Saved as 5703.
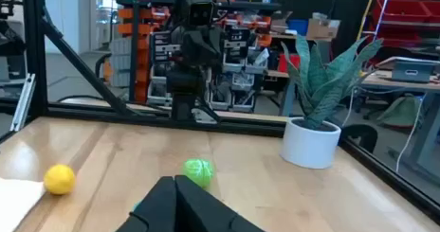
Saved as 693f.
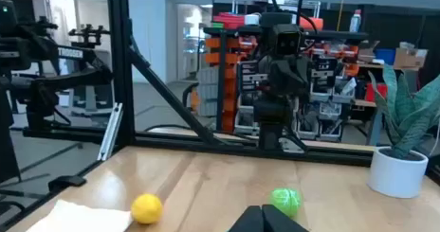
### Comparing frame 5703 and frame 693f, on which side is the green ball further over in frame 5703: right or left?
left

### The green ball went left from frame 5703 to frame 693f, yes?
no

